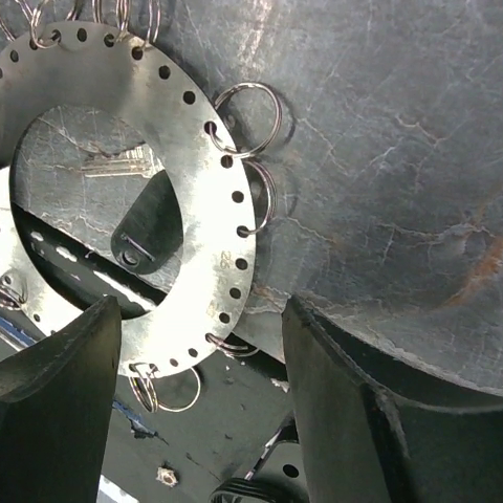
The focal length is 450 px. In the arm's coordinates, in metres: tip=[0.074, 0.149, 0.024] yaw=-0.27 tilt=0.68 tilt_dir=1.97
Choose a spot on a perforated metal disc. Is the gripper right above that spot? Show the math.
Perforated metal disc: pixel (210, 210)
Spot straight below the gripper: (222, 284)
Offset right in the picture: about -0.004 m
Offset up in the picture: about 0.027 m
Picture right, in the arm's axes = (cos(yaw), sin(yaw)) = (cos(-0.27), sin(-0.27)) = (0.964, -0.267)
Picture up, in the arm's axes = (-sin(yaw), cos(yaw)) = (0.267, 0.964)
Move = offset right * picture right + offset up * picture up = -0.004 * (0.964, -0.267) + 0.027 * (0.267, 0.964) = (0.003, 0.027) m
New position = tip + move = (0.074, 0.149) + (0.003, 0.027) = (0.077, 0.176) m
Length of the move = sqrt(0.003^2 + 0.027^2) = 0.027 m
Lined up (within 0.02 m)? 0.027 >= 0.02, so no
